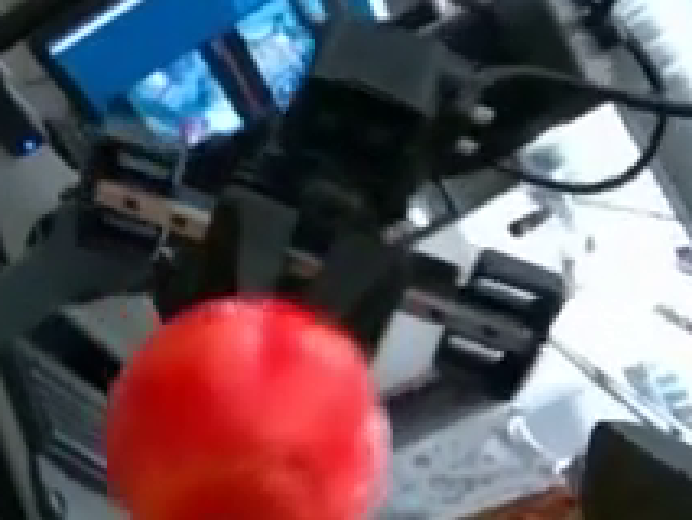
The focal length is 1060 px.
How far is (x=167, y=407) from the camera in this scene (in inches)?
10.72

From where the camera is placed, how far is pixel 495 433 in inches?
230.30

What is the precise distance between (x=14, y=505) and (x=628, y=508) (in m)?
0.997

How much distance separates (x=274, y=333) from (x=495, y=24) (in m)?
0.193

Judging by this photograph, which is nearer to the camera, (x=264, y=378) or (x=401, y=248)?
(x=264, y=378)

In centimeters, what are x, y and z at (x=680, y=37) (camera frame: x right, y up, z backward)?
(120.6, 82.6, -430.1)

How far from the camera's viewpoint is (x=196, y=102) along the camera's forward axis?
1408mm

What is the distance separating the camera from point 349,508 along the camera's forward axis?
282mm

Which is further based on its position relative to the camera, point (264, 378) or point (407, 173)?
point (407, 173)

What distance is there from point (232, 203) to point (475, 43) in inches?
4.82

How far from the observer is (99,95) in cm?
132.3

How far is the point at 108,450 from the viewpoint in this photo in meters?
0.284

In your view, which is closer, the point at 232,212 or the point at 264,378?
the point at 264,378

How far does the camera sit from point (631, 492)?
0.344ft

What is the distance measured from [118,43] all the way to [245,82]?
0.678 feet

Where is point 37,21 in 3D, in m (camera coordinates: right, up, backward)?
(-0.373, 0.291, -1.240)

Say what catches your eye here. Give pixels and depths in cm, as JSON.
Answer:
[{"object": "apple", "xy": [251, 440], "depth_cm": 26.7}]

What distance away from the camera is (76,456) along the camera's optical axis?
3.702 feet
